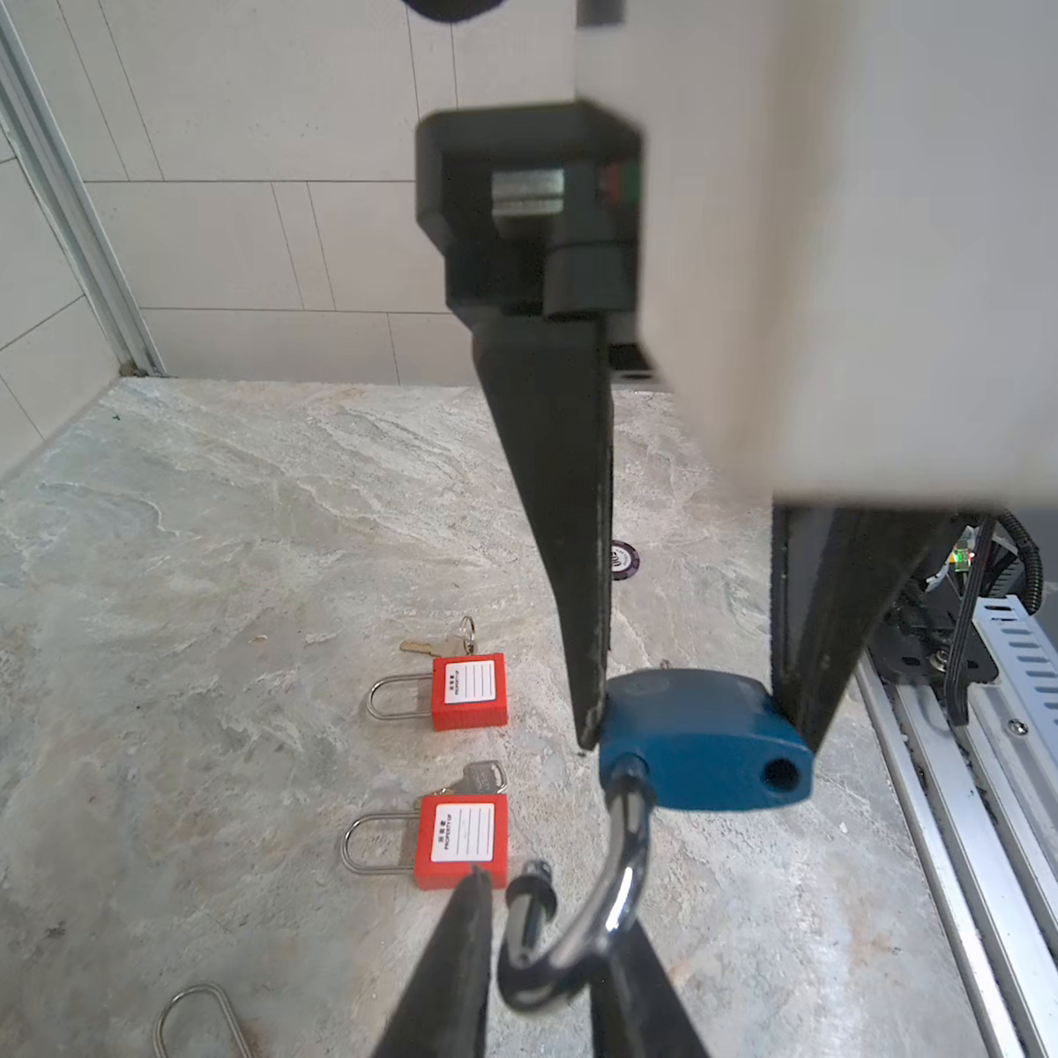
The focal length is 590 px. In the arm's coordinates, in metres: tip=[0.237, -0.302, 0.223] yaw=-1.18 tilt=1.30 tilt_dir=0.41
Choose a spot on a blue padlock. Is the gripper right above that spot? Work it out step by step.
Blue padlock: pixel (725, 755)
Where the gripper would land: (528, 904)
Offset right in the picture ≈ 0.035 m
Offset up in the picture ≈ 0.018 m
Picture right, in the arm's axes = (cos(yaw), sin(yaw)) = (cos(-1.18), sin(-1.18)) = (0.381, -0.925)
Picture up, in the arm's axes = (-sin(yaw), cos(yaw)) = (0.925, 0.381)
Move = offset right × picture right + offset up × picture up = 0.035 × (0.381, -0.925) + 0.018 × (0.925, 0.381) = (0.030, -0.026) m
Goal = tip + move = (0.237, -0.302) + (0.030, -0.026) = (0.267, -0.328) m
Distance to move = √(0.030² + (-0.026)²) = 0.040 m
Lined up (within 0.02 m)? 0.040 ≥ 0.02, so no
